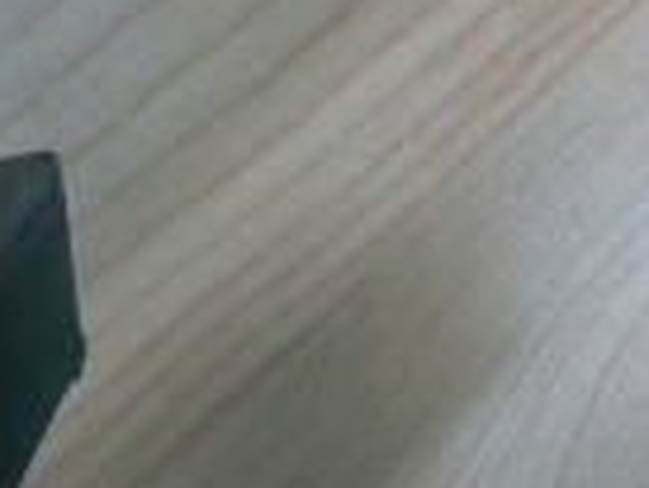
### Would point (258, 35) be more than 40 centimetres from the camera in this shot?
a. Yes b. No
b

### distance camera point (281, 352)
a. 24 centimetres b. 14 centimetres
b

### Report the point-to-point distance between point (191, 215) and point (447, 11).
5 centimetres.

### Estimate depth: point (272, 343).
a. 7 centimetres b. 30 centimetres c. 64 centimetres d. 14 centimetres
d

